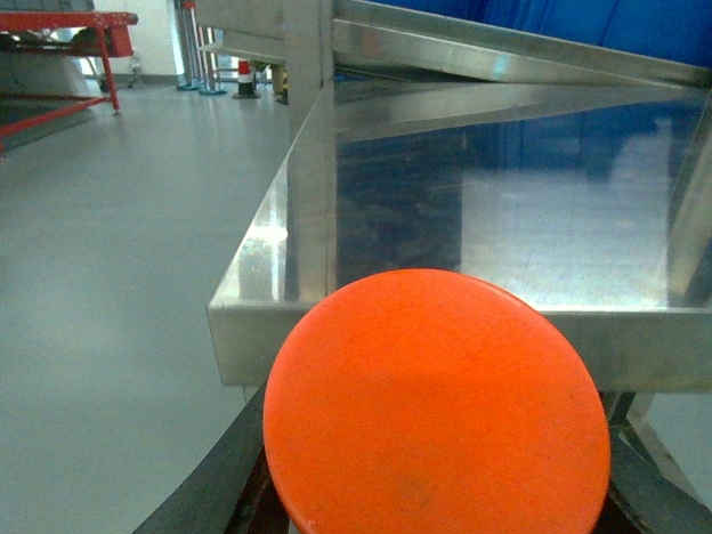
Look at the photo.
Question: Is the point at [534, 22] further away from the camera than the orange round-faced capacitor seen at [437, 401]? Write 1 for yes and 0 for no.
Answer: 1

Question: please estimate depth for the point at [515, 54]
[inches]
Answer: 25.6 in

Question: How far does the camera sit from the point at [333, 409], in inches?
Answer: 2.5 in

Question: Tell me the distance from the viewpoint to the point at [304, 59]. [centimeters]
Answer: 64.2 cm

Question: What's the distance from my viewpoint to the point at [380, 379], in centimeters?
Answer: 6.3 cm

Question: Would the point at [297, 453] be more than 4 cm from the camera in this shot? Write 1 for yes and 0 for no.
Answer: 1

